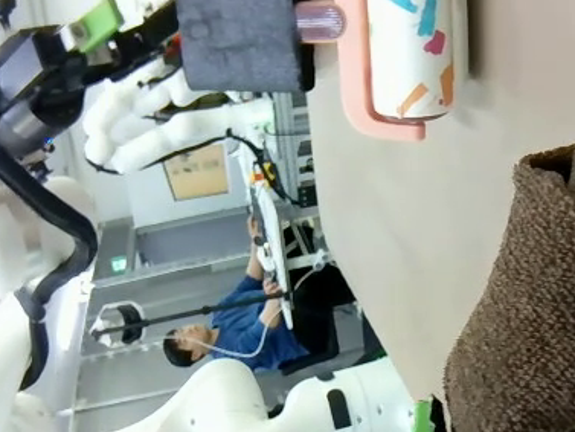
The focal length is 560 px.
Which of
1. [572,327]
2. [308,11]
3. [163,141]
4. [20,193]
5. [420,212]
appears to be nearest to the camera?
[572,327]

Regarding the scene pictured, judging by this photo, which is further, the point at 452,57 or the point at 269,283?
the point at 269,283

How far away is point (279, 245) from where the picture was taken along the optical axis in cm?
226.0

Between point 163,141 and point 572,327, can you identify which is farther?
point 163,141

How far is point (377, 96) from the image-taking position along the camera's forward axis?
0.286 metres

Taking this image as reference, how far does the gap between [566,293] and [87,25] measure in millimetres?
361

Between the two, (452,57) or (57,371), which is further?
(57,371)

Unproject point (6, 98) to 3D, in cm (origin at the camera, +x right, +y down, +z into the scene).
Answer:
(-22.0, -9.5, 39.2)

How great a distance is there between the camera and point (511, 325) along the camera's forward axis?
0.107m

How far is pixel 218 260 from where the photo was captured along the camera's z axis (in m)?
5.485

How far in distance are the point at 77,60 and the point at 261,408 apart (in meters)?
0.539

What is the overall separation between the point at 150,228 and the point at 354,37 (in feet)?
18.302

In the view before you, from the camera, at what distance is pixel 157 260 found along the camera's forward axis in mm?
5620

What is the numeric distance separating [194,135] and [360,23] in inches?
71.28

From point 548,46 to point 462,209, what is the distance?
14.1cm

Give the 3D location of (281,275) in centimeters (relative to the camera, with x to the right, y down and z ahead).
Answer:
(-2.8, 24.9, 234.1)

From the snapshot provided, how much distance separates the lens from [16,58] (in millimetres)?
382

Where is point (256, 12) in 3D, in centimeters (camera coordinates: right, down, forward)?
(-1.9, -11.6, 30.4)

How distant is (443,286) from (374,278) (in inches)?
7.67

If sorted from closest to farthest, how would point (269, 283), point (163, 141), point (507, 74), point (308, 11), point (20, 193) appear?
1. point (507, 74)
2. point (308, 11)
3. point (20, 193)
4. point (163, 141)
5. point (269, 283)

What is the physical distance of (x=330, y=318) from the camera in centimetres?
252.2

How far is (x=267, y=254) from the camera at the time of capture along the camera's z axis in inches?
100.41

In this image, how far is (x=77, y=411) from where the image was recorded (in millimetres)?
3801
